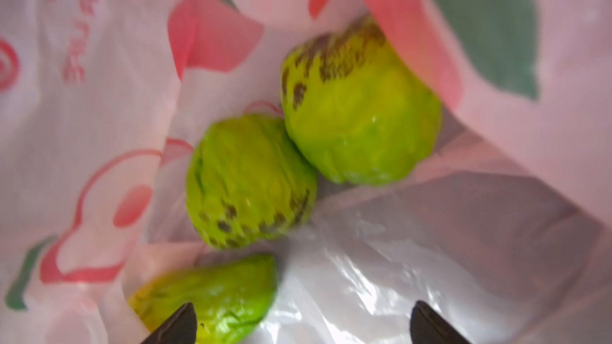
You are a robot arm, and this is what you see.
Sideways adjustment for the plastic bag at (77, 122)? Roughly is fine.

24 cm left

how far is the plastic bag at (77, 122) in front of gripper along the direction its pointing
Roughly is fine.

20 cm

